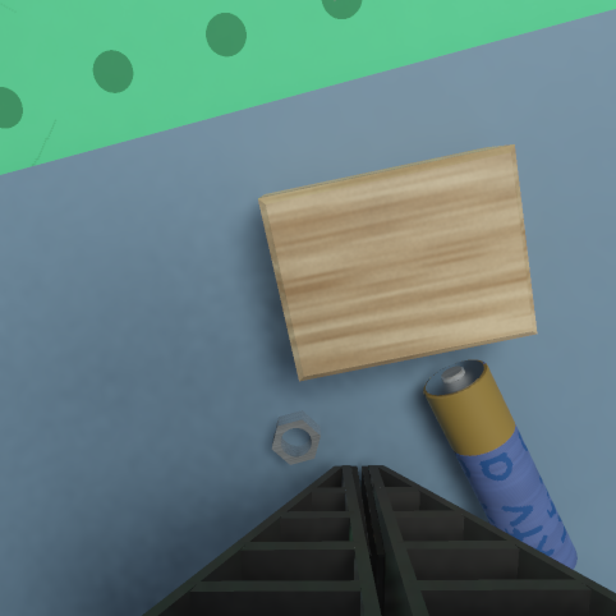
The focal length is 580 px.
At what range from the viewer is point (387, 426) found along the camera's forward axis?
13.0 centimetres

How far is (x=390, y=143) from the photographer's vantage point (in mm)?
115

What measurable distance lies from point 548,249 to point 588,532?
2.73 inches

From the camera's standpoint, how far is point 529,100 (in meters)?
0.11

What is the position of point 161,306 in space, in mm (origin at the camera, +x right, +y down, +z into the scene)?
(-31, 0, 123)

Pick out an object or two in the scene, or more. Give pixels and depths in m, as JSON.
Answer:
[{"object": "nut", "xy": [302, 450], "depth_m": 0.128}, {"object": "battery", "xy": [496, 458], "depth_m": 0.116}, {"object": "block", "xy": [401, 261], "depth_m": 0.102}]

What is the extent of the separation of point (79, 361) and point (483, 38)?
0.11 metres

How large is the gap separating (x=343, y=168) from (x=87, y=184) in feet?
0.17

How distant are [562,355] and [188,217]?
0.09 meters

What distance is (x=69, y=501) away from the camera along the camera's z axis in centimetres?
13.4

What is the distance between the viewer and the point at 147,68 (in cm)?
11.3

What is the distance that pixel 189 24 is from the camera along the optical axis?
112 millimetres

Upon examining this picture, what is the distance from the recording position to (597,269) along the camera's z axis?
12.2 centimetres

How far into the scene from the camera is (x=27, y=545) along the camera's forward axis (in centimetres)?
13.7

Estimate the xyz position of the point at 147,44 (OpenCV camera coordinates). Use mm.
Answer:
(-31, -51, 112)
